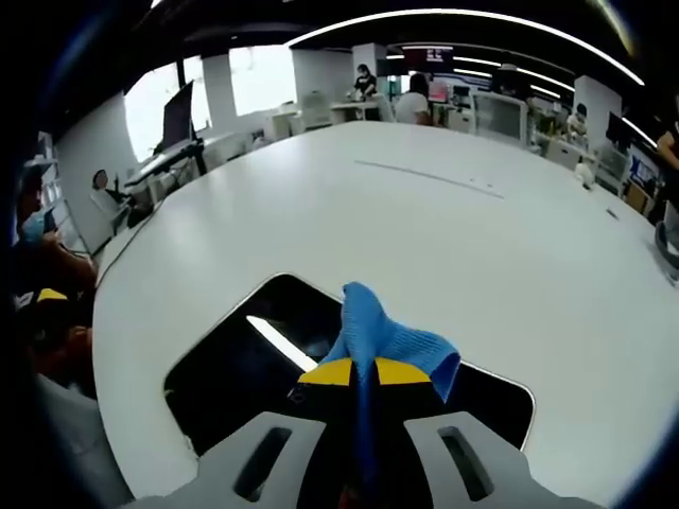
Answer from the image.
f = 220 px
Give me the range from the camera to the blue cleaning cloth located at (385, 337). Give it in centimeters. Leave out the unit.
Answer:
11.8
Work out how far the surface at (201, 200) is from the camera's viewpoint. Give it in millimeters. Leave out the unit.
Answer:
378
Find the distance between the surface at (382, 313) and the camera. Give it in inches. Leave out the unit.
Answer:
5.3
